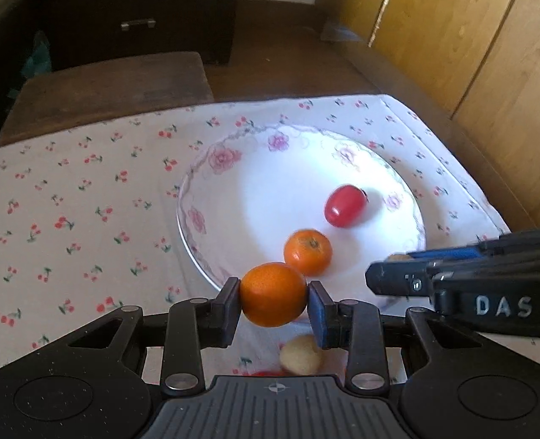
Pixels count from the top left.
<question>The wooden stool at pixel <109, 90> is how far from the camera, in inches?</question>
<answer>Approximately 13.2 inches.</answer>
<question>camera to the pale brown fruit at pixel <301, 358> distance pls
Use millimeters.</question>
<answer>169 millimeters from the camera.</answer>
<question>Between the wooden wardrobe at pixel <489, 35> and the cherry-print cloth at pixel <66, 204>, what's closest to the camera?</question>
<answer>The cherry-print cloth is closer.</answer>
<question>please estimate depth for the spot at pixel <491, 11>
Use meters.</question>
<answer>The spot at pixel <491, 11> sits about 0.479 meters away.</answer>
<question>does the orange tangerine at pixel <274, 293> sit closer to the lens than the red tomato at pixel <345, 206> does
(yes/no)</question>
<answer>yes</answer>
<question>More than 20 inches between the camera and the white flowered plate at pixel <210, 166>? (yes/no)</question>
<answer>no</answer>
